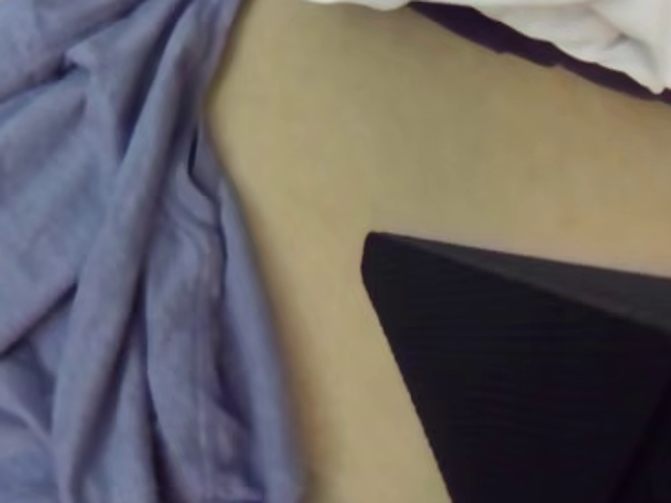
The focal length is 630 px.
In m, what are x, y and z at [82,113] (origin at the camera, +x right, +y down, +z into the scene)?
(-0.137, -0.073, 0.315)

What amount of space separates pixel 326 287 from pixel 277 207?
0.047 metres

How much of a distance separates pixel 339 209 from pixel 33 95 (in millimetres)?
182

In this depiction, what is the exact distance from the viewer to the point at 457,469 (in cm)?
9.0

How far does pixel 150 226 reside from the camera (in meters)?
0.299

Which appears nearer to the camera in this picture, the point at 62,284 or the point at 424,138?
the point at 62,284

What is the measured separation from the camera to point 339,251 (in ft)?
1.016

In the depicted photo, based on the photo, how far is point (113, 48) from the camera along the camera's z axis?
1.030 ft

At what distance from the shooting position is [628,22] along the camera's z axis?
0.260 metres

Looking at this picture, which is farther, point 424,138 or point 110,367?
point 424,138

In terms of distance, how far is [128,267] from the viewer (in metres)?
0.294

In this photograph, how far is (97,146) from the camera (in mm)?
310

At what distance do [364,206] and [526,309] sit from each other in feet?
0.797

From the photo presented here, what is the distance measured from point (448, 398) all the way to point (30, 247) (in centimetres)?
26.8

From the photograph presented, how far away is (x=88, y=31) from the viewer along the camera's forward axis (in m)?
0.315

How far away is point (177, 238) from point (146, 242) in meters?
0.016

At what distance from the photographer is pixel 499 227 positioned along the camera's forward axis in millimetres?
314

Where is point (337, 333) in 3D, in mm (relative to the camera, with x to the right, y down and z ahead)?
(2, 40, 303)

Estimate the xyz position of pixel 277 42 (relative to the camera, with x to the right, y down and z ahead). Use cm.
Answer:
(-3.0, -11.3, 32.6)

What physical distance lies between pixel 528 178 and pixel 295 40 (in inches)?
5.79

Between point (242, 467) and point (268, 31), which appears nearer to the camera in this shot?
point (242, 467)
